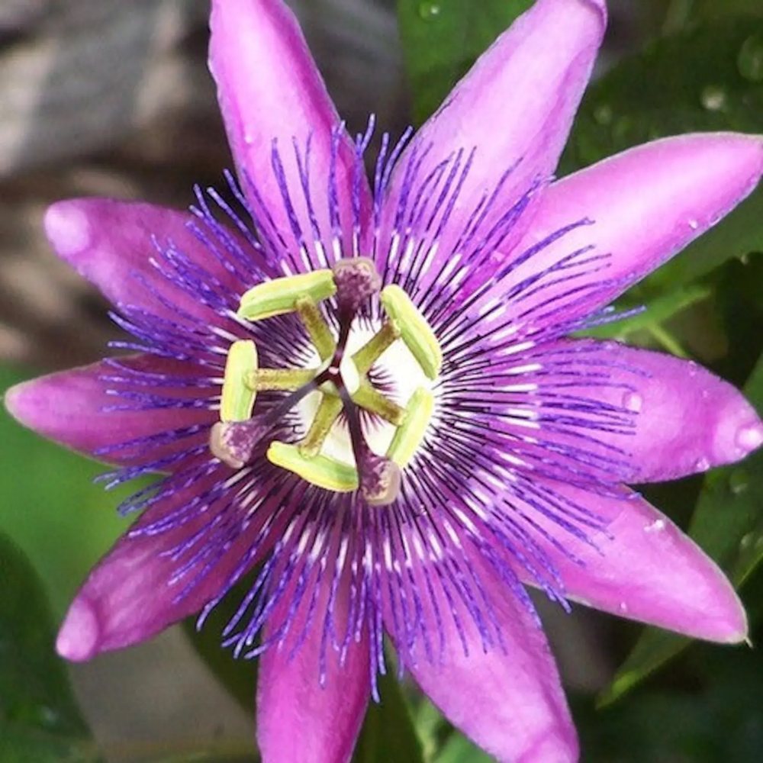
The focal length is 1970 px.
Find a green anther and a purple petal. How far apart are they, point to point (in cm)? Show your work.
Green anther: at (285, 294), depth ≈ 24.0 cm
Purple petal: at (642, 568), depth ≈ 25.0 cm
Gap in the image plane ≈ 5.6 cm
Depth gap = 25.0 - 24.0 = 1.0 cm
Straight-line distance = √(gap in the image plane² + depth gap²) = √(5.6² + 1.0²) = 5.7 cm
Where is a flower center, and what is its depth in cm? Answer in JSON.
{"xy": [333, 383], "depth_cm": 24.6}
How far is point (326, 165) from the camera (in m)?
0.25
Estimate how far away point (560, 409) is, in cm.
25.1
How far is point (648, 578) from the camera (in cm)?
25.0
